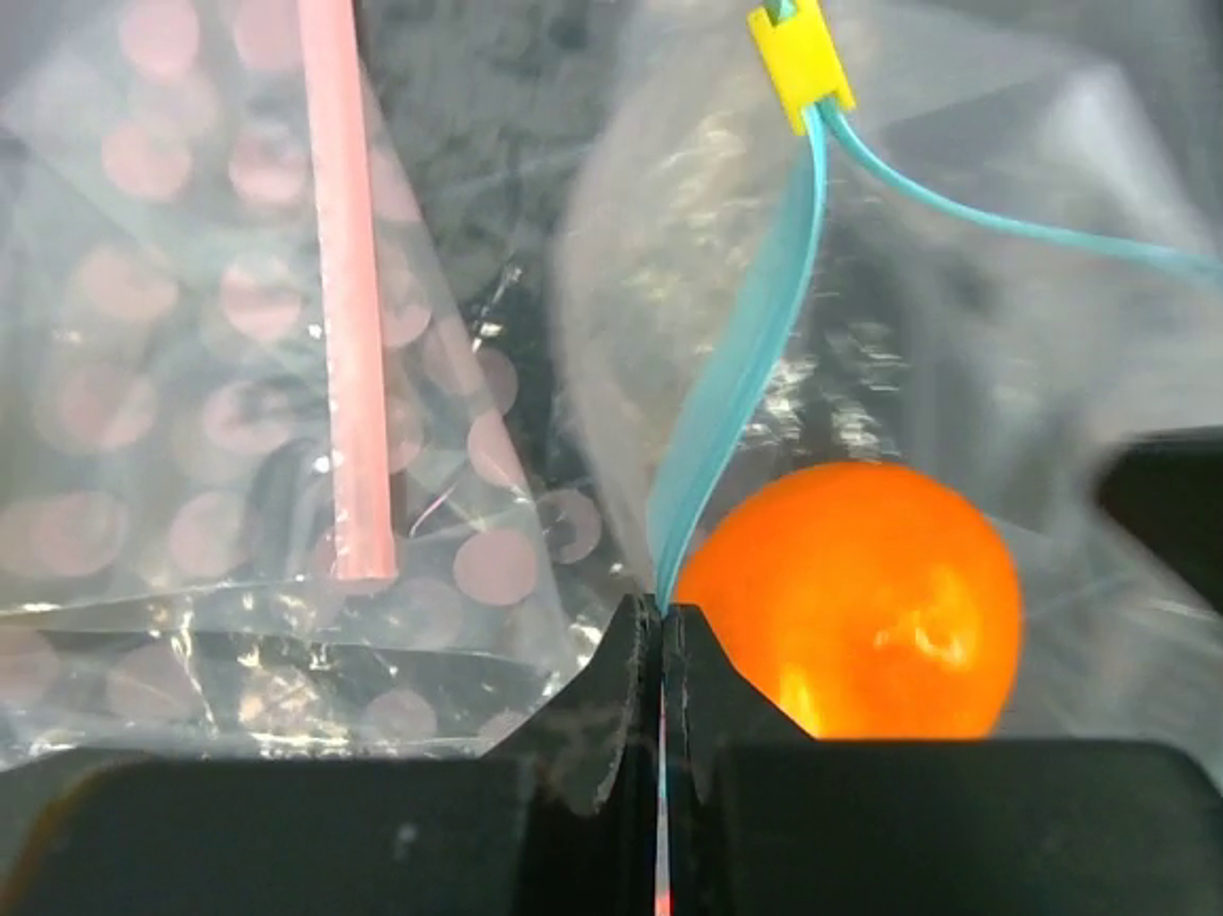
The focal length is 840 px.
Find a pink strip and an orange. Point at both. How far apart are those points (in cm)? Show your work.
Pink strip: at (365, 541), depth ~ 25.4 cm
Orange: at (859, 592), depth ~ 16.6 cm
Offset in the image plane ~ 13.2 cm
Depth offset = 25.4 - 16.6 = 8.8 cm
Distance = sqrt(offset in the image plane**2 + depth offset**2) = sqrt(13.2**2 + 8.8**2) = 15.9 cm
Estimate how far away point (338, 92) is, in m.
0.256
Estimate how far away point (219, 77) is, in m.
0.258
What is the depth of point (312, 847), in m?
0.031
